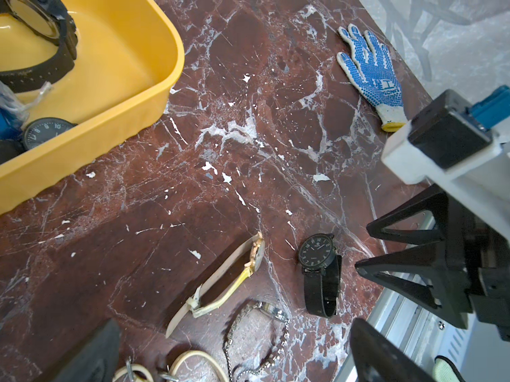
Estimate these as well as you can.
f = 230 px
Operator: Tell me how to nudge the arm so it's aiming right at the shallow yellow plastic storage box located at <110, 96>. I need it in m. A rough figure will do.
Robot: left 0.12 m; up 0.07 m
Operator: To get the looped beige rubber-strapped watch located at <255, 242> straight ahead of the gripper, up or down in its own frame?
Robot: down
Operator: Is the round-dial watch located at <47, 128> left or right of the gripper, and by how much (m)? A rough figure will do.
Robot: left 0.16 m
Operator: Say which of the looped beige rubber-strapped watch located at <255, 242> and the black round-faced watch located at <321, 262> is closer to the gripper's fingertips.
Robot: the looped beige rubber-strapped watch
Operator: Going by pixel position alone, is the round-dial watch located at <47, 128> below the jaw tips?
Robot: no
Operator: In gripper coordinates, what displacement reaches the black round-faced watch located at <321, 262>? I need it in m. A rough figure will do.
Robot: right 0.08 m; down 0.06 m; forward 0.12 m
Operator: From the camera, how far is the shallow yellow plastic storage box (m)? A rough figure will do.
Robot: 0.22 m
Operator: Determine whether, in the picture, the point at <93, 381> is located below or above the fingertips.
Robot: below
